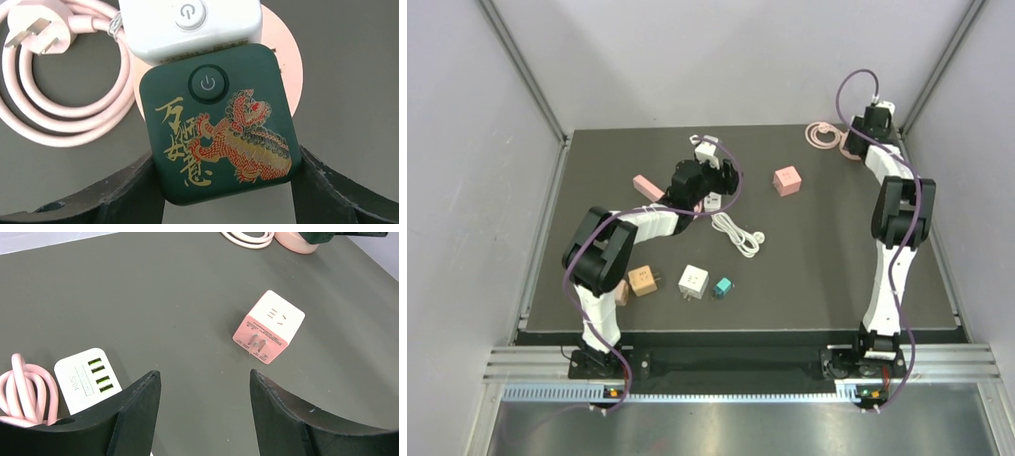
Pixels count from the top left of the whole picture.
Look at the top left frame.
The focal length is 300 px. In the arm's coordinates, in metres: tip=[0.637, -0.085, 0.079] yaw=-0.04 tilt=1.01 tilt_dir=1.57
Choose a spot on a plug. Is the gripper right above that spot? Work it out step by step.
Plug: at (219, 135)
Going straight down, the gripper lands at: (230, 150)
Gap right in the picture ≈ -0.002 m
Gap up in the picture ≈ 0.006 m
Picture right, in the arm's axes = (cos(yaw), sin(yaw)) = (cos(-0.04), sin(-0.04)) = (0.999, -0.040)
Picture up, in the arm's axes = (-sin(yaw), cos(yaw)) = (0.040, 0.999)
Move = gap right × picture right + gap up × picture up = -0.002 × (0.999, -0.040) + 0.006 × (0.040, 0.999) = (-0.002, 0.006) m
New position = tip + move = (0.637, -0.085) + (-0.002, 0.006) = (0.635, -0.079) m
Distance to move = √((-0.002)² + 0.006²) = 0.006 m
Lined up (within 0.02 m)? 0.006 < 0.02, so yes
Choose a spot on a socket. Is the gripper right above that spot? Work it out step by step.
Socket: at (287, 66)
Going straight down, the gripper lands at: (230, 150)
Gap right in the picture ≈ 0.031 m
Gap up in the picture ≈ 0.048 m
Picture right, in the arm's axes = (cos(yaw), sin(yaw)) = (cos(-0.04), sin(-0.04)) = (0.999, -0.040)
Picture up, in the arm's axes = (-sin(yaw), cos(yaw)) = (0.040, 0.999)
Move = gap right × picture right + gap up × picture up = 0.031 × (0.999, -0.040) + 0.048 × (0.040, 0.999) = (0.033, 0.047) m
New position = tip + move = (0.637, -0.085) + (0.033, 0.047) = (0.670, -0.038) m
Distance to move = √(0.033² + 0.047²) = 0.057 m
Lined up (within 0.02 m)? 0.057 ≥ 0.02, so no
